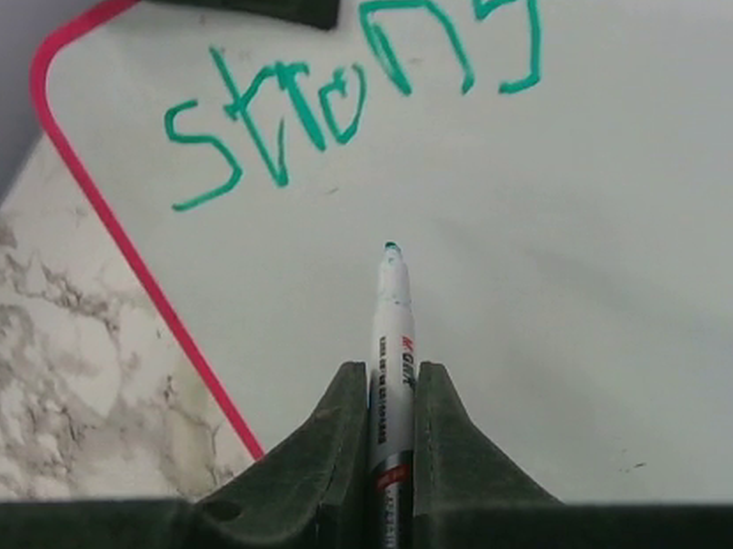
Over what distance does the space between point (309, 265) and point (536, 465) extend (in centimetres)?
11.8

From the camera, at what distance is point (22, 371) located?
0.52 m

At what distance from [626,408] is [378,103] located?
0.467 ft

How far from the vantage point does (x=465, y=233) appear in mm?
240

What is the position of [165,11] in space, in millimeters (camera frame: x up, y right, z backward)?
(87, -66, -236)

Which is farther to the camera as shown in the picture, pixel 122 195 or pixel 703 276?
pixel 122 195

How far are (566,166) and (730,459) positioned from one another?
0.13 metres

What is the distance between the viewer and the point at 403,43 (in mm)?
220

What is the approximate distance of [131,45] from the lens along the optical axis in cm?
24.4

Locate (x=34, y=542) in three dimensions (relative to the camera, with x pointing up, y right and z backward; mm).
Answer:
(-14, -17, -36)

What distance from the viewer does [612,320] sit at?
0.784 ft

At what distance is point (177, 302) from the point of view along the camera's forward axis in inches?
11.07

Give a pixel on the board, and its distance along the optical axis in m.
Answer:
[707,214], 0.218 m

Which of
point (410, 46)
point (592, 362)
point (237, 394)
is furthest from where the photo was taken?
point (237, 394)

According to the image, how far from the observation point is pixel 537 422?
0.26 metres

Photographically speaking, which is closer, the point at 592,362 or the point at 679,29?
the point at 679,29

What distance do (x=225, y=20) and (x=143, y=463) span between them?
0.31 m

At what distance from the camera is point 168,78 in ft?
0.80

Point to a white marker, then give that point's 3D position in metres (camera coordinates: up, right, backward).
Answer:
(391, 320), at (-0.010, 0.006, -0.150)
